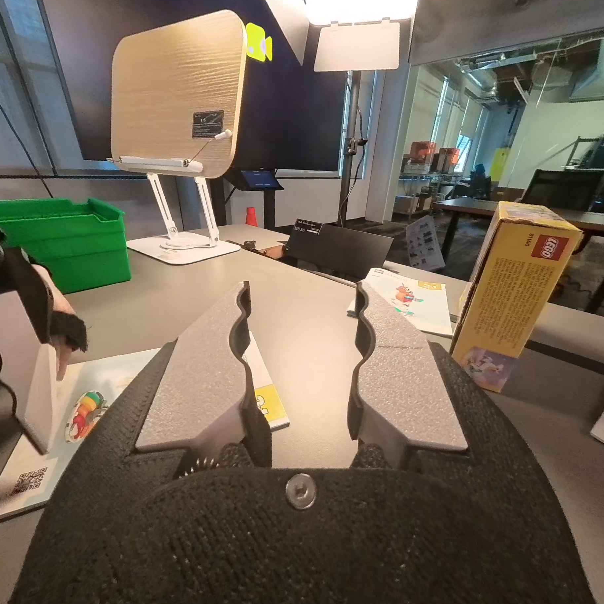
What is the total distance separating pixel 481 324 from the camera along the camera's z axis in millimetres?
218

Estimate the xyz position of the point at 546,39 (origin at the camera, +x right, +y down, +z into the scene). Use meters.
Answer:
(2.944, -3.156, 3.248)

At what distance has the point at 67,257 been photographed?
13.93 inches

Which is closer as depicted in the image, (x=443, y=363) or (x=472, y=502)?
(x=472, y=502)

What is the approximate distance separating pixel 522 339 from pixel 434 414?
198mm

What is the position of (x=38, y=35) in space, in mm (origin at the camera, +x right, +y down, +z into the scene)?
(-1795, -1805, 1857)

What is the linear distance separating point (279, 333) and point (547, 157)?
6.61m

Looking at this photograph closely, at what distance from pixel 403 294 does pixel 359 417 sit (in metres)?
0.37

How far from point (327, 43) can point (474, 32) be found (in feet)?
16.13

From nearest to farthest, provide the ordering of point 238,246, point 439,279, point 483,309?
point 483,309 < point 439,279 < point 238,246

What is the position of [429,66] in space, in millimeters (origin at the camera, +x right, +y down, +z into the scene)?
(2260, -4156, 4785)

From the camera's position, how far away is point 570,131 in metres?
4.41

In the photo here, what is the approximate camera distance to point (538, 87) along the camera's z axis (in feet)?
15.31

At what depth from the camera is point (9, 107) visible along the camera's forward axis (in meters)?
1.86

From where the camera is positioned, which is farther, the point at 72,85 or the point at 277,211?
the point at 277,211

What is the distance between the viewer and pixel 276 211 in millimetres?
3711

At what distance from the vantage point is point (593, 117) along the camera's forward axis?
421.2 centimetres

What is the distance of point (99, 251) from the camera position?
375 mm

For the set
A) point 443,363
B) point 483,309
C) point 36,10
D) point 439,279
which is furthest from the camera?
point 36,10

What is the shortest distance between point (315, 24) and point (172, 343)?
75.5cm

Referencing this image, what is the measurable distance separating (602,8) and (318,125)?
3770 mm

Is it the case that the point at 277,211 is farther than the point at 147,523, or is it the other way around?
the point at 277,211

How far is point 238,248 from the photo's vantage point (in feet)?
1.93
